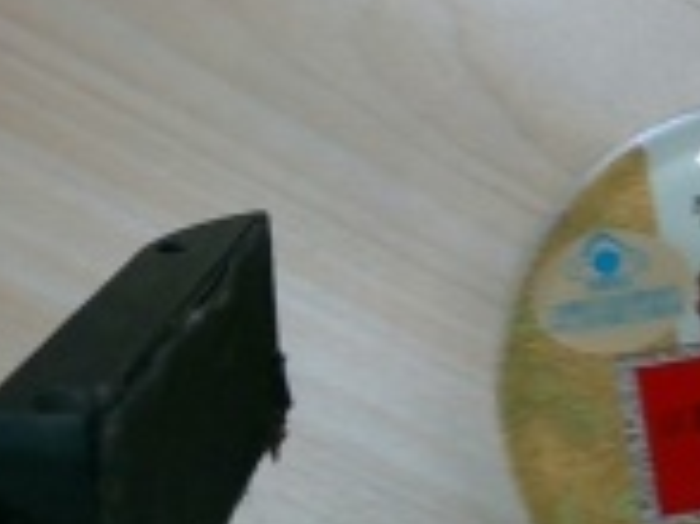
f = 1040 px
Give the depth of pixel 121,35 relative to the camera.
15.9 centimetres.
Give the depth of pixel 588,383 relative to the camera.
12.1 centimetres.
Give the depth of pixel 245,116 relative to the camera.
15.5 centimetres.
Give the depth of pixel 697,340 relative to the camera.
11.7 centimetres.
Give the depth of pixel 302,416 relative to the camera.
15.4 centimetres.
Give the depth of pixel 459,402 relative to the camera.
14.8 centimetres.
